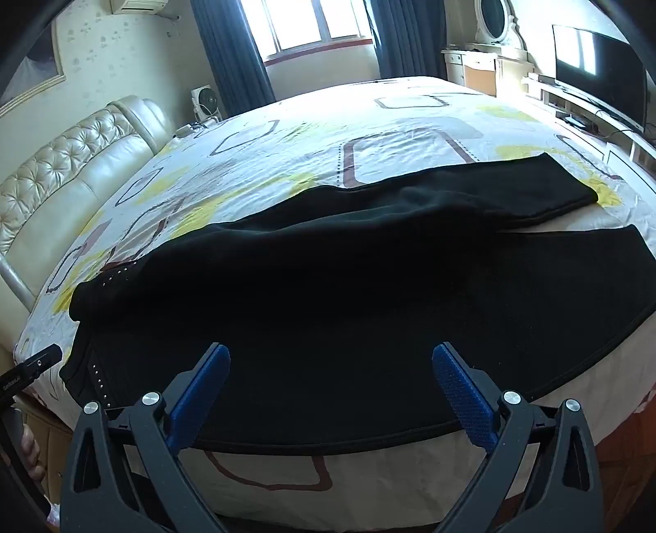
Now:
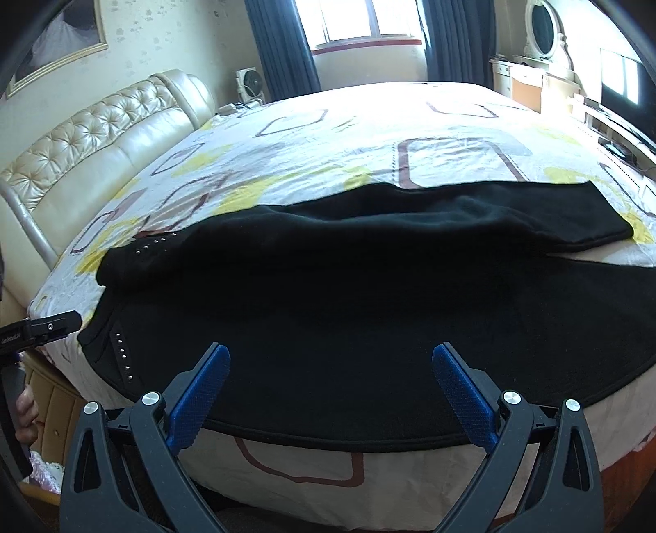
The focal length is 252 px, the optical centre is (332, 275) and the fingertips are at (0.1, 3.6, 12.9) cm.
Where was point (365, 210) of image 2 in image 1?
[307, 216]
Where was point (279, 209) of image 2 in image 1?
[227, 226]
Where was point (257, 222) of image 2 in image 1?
[205, 241]
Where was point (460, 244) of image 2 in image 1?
[402, 234]
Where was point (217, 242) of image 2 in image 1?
[173, 266]
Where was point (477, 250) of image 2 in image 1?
[422, 238]
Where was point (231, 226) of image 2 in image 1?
[181, 249]
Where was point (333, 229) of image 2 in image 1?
[275, 239]
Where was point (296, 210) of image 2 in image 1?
[243, 225]
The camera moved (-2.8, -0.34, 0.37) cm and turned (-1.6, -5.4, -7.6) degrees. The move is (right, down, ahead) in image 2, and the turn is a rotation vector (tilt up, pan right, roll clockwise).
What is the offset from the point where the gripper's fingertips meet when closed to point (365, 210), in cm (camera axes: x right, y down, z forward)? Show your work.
Same point in image 1: (307, 216)
Lens distortion: small
Without the rotation = (307, 216) rotated by (1.6, 5.4, 7.6) degrees = (339, 208)
Disparity in x = 339 - 365 = -26 px
Pixels from centre = 339 - 332 = 7 px
Depth = (focal length * move right - pixels from centre * move ahead) / disparity = (252 * (-2.8) - 7 * 0.37) / (-26) = (-705.6 - 2.59) / (-26) = -708.19 / (-26) = 27.2 cm
Right of the camera ≈ 3.7 cm
Down from the camera ≈ -7.2 cm
Offset = (right, down, depth) - fingertips = (3.7, -7.2, 27.2) - (0.1, 3.6, 12.9) = (3.6, -10.8, 14.3) cm
Would closing now pinch that exact spot? no
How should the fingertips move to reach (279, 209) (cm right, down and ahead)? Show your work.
Same point in image 1: (227, 226)
Lens distortion: too large to triangulate
Depth by eye ≈ 31.7 cm
Right of the camera ≈ -7.0 cm
Down from the camera ≈ -8.7 cm
Offset = (right, down, depth) - fingertips = (-7.0, -8.7, 31.7) - (0.1, 3.6, 12.9) = (-7.1, -12.3, 18.8) cm
Would closing now pinch that exact spot? no
